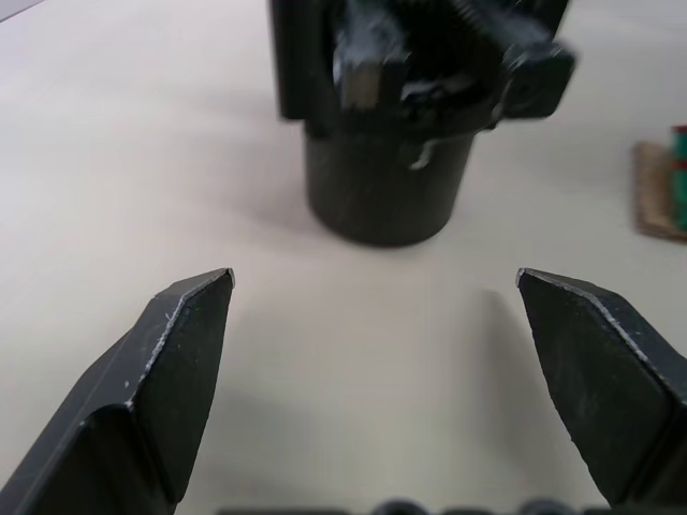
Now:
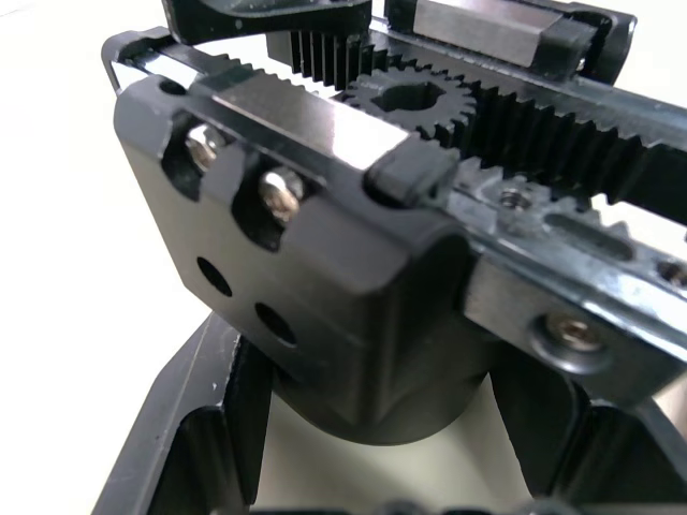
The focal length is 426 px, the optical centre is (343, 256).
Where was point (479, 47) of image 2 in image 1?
out of view
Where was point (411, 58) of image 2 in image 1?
out of view
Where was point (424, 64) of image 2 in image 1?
out of view
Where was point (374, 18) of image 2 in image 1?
out of view
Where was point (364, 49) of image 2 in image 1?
out of view
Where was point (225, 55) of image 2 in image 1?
out of view
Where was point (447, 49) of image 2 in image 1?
out of view
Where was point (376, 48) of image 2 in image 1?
out of view
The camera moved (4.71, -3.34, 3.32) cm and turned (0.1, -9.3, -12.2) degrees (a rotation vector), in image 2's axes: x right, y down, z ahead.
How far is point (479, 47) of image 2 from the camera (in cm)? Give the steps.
Match in image 1: out of view, so can't triangulate
Depth by eye ≈ 6.2 cm
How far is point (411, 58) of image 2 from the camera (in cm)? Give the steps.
Match in image 1: out of view, so can't triangulate
Depth by eye ≈ 6.3 cm
